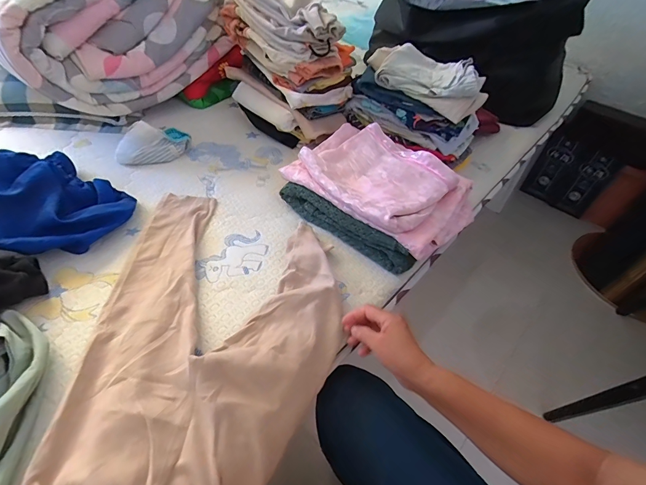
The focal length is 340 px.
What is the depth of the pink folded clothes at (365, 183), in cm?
67.1
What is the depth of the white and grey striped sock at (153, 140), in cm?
77.0
